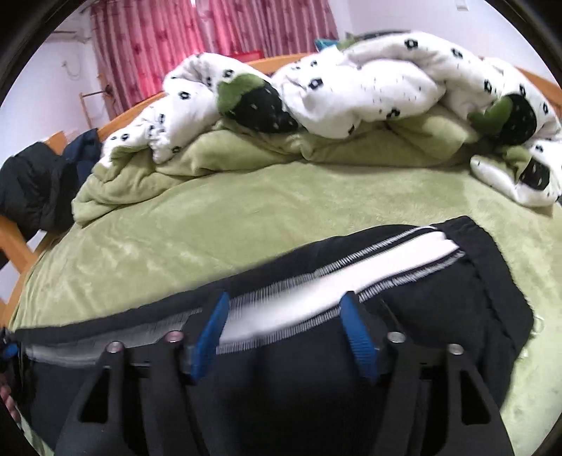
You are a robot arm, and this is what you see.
Operator: Please report the distance between the lens and the green blanket at <246, 218>.
Robot: roughly 31.4 centimeters
Operator: What's the distance between the green blanket at <246, 218> and the rumpled duvet at <351, 88>?
Robot: roughly 25.9 centimeters
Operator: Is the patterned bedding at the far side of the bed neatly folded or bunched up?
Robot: Bunched up
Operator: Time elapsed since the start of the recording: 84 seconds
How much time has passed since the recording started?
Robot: 84 seconds have passed since the recording started.
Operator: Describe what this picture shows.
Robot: A two-fingered gripper reaches over a dark piece of clothing with a white stripe, which lies on a green-covered bed with patterned bedding piled at the far side.
Operator: how far behind the rumpled duvet at <351, 88>, depth-wise, is the spot at <294, 144>?
Robot: roughly 13.8 centimeters
Operator: The spot at <368, 118>: less than 20 centimeters from camera?
Robot: no
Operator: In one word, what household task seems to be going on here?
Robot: Folding
